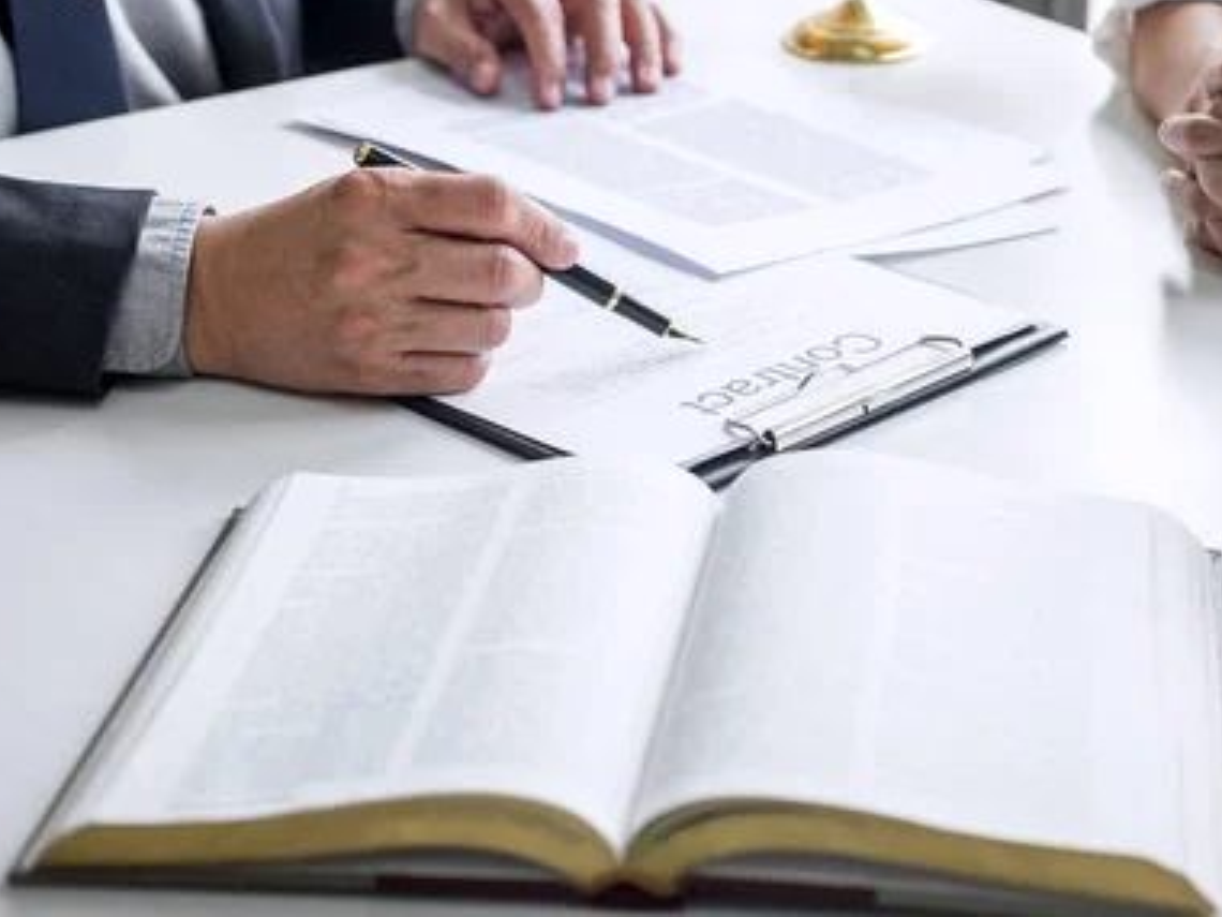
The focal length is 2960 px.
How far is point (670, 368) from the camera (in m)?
1.040
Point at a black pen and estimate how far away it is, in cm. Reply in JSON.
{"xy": [564, 275], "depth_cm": 104.7}
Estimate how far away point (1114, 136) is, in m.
1.304
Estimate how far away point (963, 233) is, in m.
1.174
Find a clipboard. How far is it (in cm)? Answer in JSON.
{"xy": [802, 407], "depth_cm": 100.3}
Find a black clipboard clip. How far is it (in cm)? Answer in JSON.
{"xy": [850, 394], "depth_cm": 101.1}
